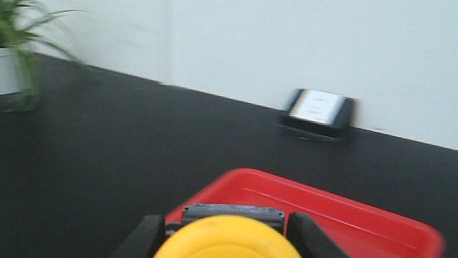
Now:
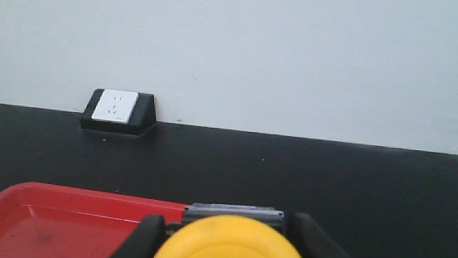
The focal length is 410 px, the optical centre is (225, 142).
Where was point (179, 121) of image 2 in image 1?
[377, 129]
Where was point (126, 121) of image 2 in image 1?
[325, 123]
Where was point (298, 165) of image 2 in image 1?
out of view
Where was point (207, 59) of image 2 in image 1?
[426, 68]
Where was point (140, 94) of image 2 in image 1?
[344, 97]
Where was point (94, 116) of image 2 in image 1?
[296, 115]
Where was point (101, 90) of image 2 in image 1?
[305, 90]
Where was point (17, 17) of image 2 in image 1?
[238, 17]
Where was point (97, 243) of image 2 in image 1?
hidden
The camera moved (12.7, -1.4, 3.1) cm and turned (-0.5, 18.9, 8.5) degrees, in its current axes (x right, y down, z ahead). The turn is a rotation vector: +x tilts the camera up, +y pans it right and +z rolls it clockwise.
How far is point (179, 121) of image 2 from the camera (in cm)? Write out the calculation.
Match in image 1: (377, 129)
Lens distortion: small
Without the rotation = (377, 129) rotated by (0.5, -18.9, -8.5) degrees = (232, 115)
Shift in x = 232 - 179 = 53 px
Pixels from centre = 232 - 225 = 7 px
Depth = (focal length * move right - pixels from centre * move ahead) / shift = (410 * 12.7 - 7 * 3.1) / 53 = (5207 - 21.7) / 53 = 5185.3 / 53 = 97.8 cm
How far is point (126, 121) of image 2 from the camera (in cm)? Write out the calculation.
Match in image 1: (325, 123)
Lens distortion: small
Without the rotation = (325, 123) rotated by (0.5, -18.9, -8.5) degrees = (184, 116)
Shift in x = 184 - 126 = 58 px
Pixels from centre = 184 - 225 = -41 px
Depth = (focal length * move right - pixels from centre * move ahead) / shift = (410 * 12.7 - (-41) * 3.1) / 58 = (5207 - (-127.1)) / 58 = 5334.1 / 58 = 92.0 cm
